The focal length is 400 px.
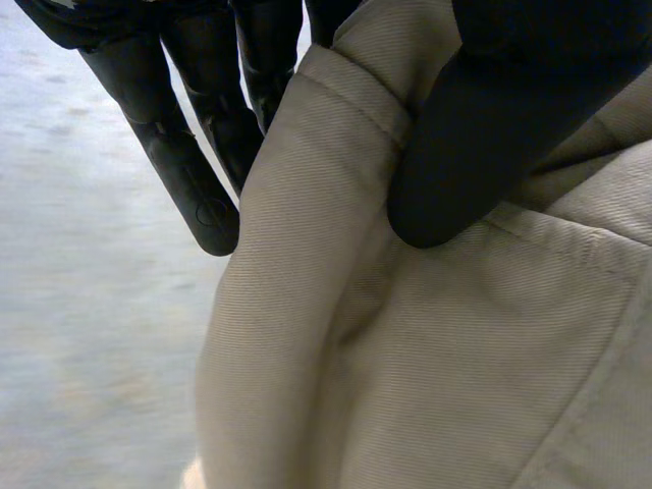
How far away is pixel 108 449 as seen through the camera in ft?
1.51

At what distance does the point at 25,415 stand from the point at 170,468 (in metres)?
0.17

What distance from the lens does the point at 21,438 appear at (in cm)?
44.2

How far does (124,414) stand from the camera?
0.47 metres

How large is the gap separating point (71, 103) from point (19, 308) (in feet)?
0.98

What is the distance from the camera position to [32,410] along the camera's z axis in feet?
1.48

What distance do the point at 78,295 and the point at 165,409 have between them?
0.18 meters

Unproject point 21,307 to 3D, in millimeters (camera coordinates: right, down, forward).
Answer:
(-370, 72, 481)

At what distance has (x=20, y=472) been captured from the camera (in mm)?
434

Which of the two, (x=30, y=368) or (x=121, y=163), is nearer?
(x=30, y=368)

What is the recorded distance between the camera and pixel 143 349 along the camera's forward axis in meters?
0.50

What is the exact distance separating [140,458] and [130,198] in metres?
0.33

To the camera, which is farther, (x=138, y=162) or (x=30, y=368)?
(x=138, y=162)

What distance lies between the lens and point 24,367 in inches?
18.22

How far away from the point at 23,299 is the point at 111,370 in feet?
0.45

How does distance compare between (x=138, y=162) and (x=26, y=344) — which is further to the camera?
(x=138, y=162)

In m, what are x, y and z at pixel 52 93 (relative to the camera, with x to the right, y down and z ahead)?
(-0.396, -0.223, 0.571)

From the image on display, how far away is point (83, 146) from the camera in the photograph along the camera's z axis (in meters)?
0.56

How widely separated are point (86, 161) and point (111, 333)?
245 mm

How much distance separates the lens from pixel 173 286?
534 mm

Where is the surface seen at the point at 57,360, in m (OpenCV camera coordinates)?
(-0.322, 0.134, 0.473)
